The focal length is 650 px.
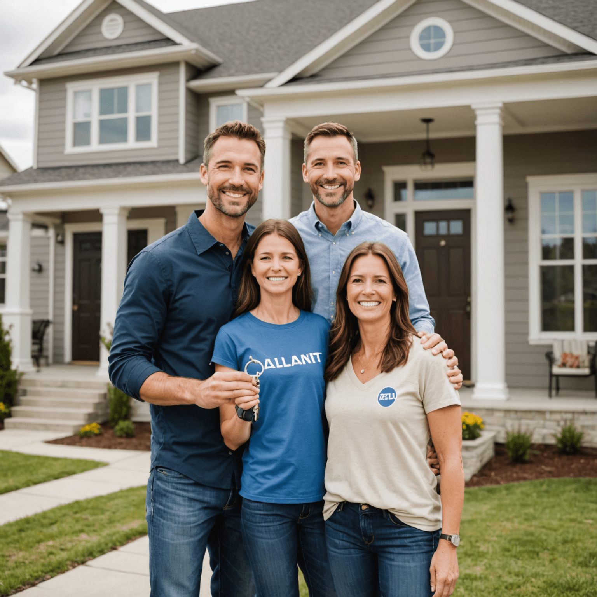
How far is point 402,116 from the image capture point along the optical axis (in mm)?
9047

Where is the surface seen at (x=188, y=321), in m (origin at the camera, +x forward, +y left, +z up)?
(2.41, 0.41, -0.08)

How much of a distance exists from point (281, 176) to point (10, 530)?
5579mm

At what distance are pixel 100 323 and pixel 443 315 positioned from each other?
274 inches

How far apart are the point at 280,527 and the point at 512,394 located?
7.35 meters

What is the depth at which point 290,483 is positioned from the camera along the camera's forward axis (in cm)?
223

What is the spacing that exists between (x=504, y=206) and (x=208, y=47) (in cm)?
650

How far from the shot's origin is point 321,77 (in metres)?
8.98

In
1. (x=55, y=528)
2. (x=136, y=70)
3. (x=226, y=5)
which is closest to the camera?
(x=55, y=528)

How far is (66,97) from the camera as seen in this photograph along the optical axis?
40.5 ft

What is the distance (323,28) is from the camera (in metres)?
12.6

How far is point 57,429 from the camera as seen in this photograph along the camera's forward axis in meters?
9.62

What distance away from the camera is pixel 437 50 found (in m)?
8.81

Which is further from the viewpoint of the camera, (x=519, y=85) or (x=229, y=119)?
(x=229, y=119)

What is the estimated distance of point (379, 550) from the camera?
219 centimetres

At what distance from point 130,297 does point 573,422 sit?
6969mm

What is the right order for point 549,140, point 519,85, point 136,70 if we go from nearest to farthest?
point 519,85 < point 549,140 < point 136,70

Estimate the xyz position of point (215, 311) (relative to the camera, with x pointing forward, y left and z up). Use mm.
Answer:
(2449, 314, -49)

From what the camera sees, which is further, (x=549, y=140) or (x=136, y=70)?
(x=136, y=70)

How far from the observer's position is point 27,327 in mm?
11562

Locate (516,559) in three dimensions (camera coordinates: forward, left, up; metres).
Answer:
(4.50, -1.51, -1.81)

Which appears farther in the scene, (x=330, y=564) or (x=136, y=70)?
(x=136, y=70)

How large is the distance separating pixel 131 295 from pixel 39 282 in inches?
491
